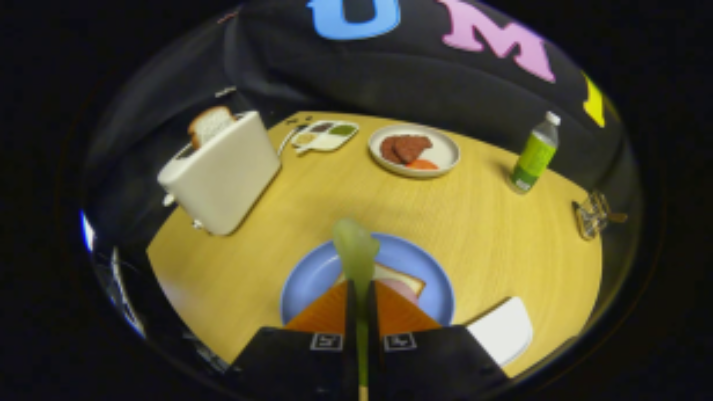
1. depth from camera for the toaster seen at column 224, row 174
Estimated at 24.3 centimetres.
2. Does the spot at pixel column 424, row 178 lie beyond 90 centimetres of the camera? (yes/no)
no
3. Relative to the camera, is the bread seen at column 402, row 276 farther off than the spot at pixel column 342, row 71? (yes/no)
no
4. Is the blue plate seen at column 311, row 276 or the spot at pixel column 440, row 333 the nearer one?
The spot at pixel column 440, row 333.
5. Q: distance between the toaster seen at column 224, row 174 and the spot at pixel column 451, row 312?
About 37.1 centimetres, straight-line.
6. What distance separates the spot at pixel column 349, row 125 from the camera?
Somewhere near 50.1 centimetres.
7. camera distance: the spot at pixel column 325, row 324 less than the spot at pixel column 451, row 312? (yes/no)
yes
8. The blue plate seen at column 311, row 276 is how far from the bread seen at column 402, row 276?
Estimated: 11.0 centimetres.
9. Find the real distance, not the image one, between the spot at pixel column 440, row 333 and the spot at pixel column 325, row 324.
It's about 5.7 centimetres.
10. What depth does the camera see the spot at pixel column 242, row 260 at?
About 24.2 centimetres from the camera.
